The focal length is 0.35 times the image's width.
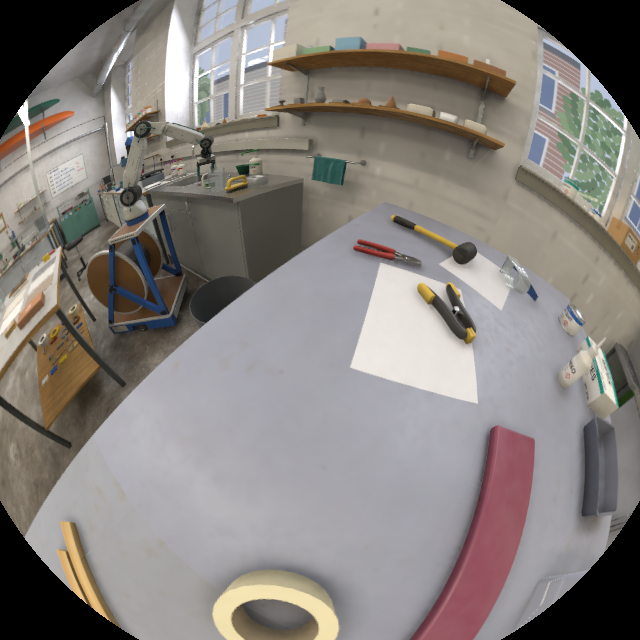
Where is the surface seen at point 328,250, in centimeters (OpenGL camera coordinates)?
(2.0, 16.6, -51.0)

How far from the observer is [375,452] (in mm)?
217

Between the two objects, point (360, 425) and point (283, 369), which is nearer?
point (360, 425)

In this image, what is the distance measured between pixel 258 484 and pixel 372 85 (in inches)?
64.26

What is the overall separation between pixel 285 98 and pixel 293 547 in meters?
1.964

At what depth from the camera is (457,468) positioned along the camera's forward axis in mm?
196

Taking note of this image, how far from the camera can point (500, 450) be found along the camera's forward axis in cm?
18.8

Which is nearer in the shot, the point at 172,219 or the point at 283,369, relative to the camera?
the point at 283,369

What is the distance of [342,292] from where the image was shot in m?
0.405

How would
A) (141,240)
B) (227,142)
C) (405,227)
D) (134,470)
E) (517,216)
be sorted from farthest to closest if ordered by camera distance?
(227,142)
(141,240)
(517,216)
(405,227)
(134,470)

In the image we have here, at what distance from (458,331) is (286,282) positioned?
0.330m

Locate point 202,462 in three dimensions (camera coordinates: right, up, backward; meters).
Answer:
(-0.133, -0.161, -0.189)

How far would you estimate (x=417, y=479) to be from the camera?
19.2 cm

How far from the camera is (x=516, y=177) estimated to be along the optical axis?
0.641m

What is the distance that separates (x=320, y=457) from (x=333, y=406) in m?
0.066

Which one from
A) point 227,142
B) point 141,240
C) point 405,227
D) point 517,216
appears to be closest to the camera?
point 405,227

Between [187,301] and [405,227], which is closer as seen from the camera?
[405,227]

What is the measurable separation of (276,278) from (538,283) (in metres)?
0.998

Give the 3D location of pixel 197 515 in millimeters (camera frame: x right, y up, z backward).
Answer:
(-131, -209, -144)

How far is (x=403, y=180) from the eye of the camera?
1052 mm

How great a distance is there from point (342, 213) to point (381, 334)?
4.311 ft

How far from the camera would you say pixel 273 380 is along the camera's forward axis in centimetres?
27.4

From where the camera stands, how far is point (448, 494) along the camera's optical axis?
0.174 meters
